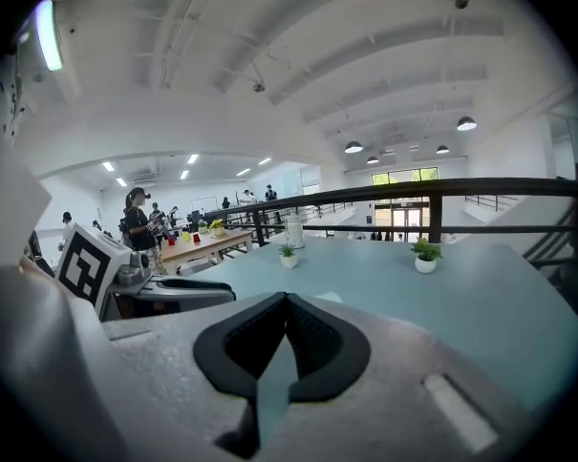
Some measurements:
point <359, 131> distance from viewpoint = 4.43 m
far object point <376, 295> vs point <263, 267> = point <263, 267>
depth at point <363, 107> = 3.19 m
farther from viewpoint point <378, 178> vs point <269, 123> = point <378, 178>
